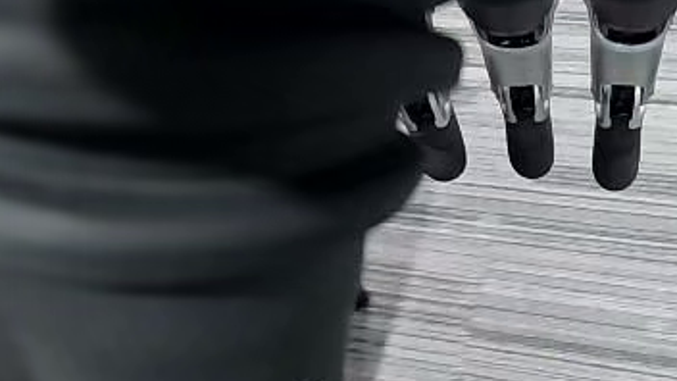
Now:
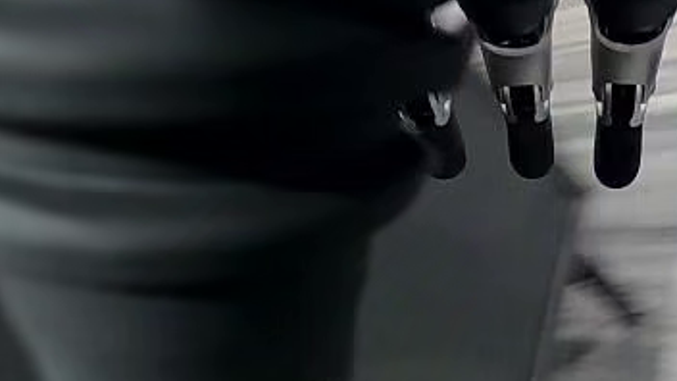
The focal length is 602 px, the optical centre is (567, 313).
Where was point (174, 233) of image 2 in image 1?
on the gripper
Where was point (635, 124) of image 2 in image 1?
on the gripper
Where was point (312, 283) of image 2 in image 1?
on the gripper
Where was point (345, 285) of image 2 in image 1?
on the gripper
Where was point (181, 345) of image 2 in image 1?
on the gripper
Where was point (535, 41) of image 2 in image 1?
on the gripper
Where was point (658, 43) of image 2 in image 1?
on the gripper
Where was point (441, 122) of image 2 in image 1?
on the gripper
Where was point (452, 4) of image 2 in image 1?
on the gripper
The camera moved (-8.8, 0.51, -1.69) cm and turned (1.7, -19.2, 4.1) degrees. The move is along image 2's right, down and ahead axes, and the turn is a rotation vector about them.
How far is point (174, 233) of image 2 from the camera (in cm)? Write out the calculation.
Same point in image 1: it moves with the camera, so can't triangulate
Estimated depth ≈ 5.6 cm
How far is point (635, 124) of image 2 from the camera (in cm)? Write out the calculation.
Same point in image 1: it moves with the camera, so can't triangulate
Estimated depth ≈ 16.1 cm
